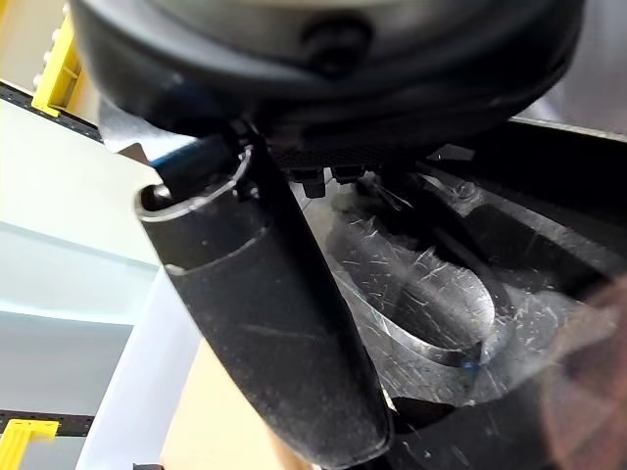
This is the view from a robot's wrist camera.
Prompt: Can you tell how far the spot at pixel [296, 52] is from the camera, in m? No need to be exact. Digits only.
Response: 0.05

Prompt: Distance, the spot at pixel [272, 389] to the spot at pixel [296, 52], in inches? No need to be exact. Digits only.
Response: 3

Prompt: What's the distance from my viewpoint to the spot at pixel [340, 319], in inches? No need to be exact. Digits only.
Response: 3

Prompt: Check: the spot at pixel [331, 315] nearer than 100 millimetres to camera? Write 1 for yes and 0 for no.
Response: 1

